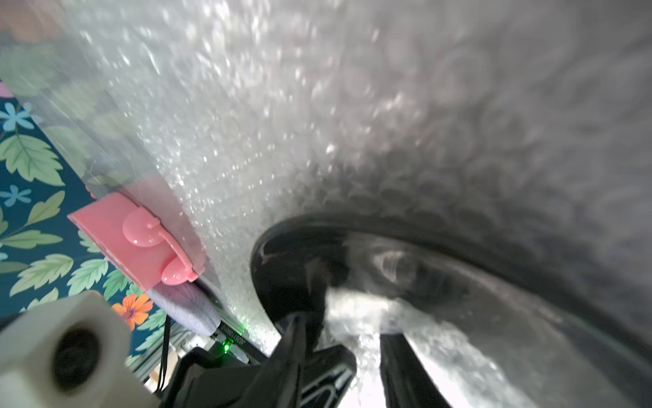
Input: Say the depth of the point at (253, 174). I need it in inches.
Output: 3.6 inches
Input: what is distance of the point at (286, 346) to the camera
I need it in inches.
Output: 3.0 inches
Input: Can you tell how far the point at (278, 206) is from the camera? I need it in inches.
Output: 3.8 inches
